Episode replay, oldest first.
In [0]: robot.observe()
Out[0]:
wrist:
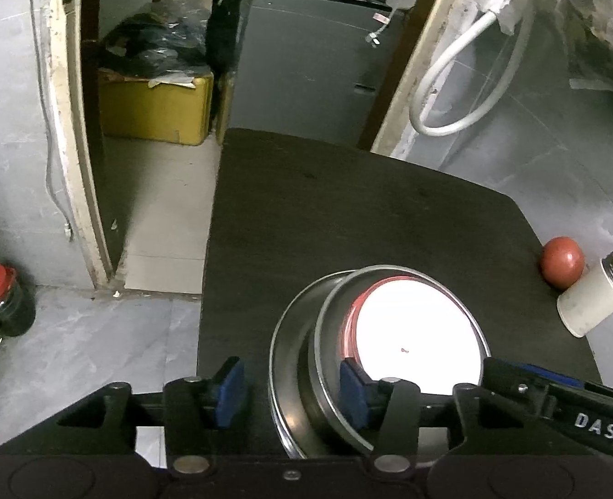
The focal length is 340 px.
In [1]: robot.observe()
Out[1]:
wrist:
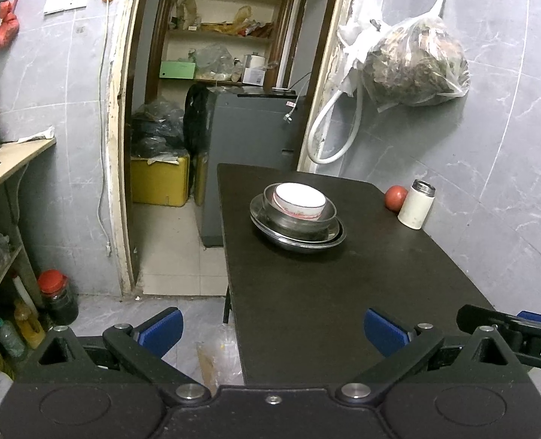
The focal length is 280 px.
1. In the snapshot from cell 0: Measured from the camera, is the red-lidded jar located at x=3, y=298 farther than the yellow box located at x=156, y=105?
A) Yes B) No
B) No
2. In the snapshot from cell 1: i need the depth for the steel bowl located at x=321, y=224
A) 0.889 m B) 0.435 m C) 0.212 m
B) 0.435 m
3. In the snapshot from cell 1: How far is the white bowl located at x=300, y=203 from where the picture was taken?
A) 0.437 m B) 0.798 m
A) 0.437 m
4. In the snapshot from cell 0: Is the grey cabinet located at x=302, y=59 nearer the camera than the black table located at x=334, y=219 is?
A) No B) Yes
A) No
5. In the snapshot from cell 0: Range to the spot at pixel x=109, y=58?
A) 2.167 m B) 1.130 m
B) 1.130 m
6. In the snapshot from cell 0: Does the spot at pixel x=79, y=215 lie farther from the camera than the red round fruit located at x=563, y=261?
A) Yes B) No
A) Yes
